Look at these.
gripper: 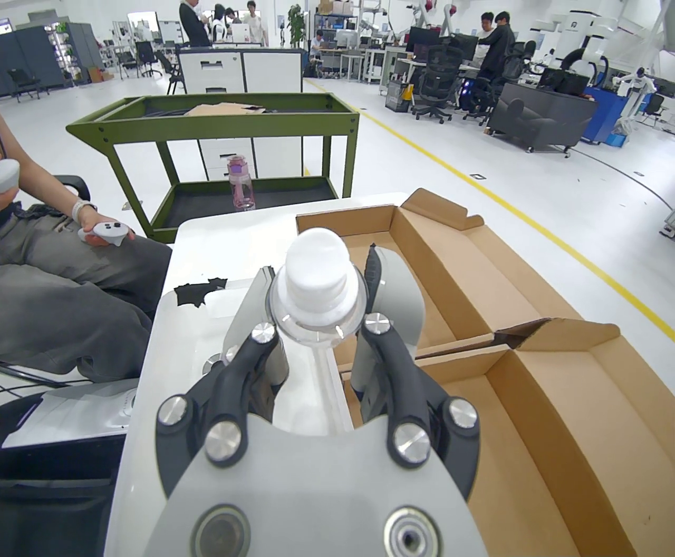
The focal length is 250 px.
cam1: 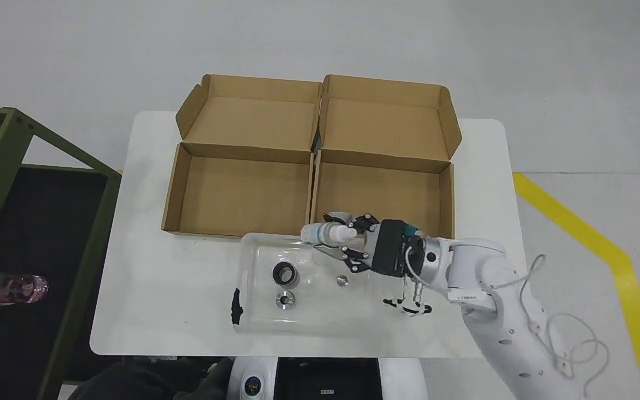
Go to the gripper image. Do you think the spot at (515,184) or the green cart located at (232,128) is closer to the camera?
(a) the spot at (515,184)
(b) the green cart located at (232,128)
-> b
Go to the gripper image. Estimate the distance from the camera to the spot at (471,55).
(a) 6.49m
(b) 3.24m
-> b
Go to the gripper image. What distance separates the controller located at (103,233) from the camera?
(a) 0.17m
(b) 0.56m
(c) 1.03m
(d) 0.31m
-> b
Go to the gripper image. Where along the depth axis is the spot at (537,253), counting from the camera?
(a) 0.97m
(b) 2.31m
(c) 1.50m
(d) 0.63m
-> c
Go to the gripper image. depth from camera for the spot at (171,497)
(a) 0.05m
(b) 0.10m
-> a
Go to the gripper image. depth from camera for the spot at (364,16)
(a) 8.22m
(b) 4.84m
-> b
